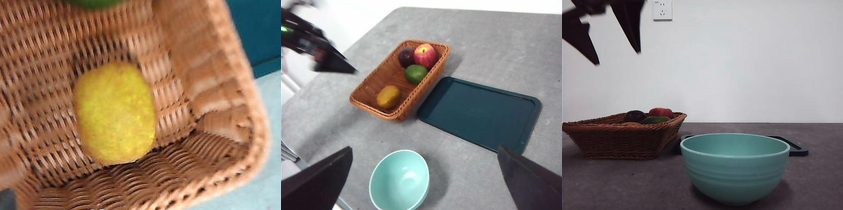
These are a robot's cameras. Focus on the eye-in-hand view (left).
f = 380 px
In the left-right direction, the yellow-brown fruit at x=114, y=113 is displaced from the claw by 29 mm to the left.
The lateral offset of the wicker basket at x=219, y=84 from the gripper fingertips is 42 mm to the right.
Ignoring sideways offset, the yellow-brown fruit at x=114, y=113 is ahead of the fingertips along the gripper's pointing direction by 125 mm.
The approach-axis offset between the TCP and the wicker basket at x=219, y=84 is 151 mm.
